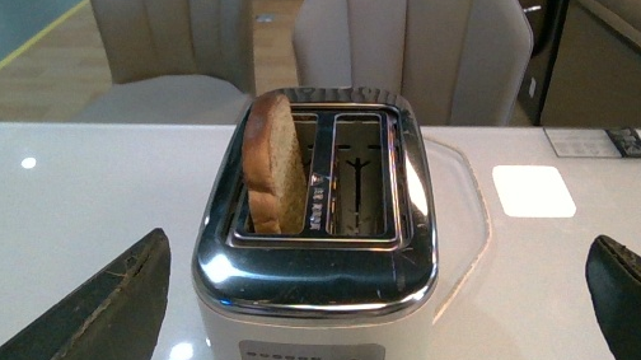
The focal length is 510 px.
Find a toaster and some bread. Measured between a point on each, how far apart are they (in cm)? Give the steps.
Toaster: pixel (317, 314), depth ≈ 27.1 cm
Bread: pixel (272, 157), depth ≈ 33.6 cm
Gap in the image plane ≈ 8.8 cm
Depth gap = 33.6 - 27.1 = 6.5 cm
Total distance = √(gap in the image plane² + depth gap²) = √(8.8² + 6.5²) = 10.9 cm
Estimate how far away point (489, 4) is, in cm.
103.6
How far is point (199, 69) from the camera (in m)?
1.541
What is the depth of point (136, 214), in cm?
61.8
